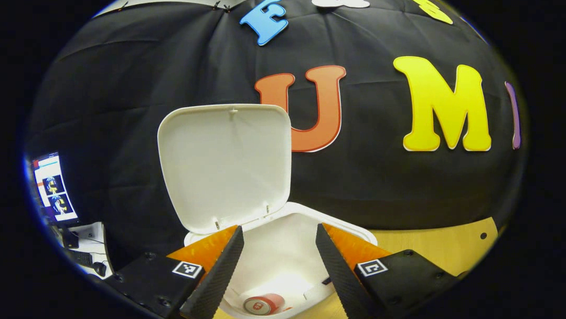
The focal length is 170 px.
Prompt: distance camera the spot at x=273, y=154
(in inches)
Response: 9.4 inches.

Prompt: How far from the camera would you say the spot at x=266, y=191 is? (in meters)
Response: 0.246 meters.

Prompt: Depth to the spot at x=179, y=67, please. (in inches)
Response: 20.6 inches.

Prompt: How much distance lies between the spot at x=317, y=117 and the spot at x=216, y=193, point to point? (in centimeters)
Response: 37.6 centimeters.

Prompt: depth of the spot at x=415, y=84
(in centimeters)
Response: 29.7 centimeters.

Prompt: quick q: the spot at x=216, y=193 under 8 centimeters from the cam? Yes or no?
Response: No.

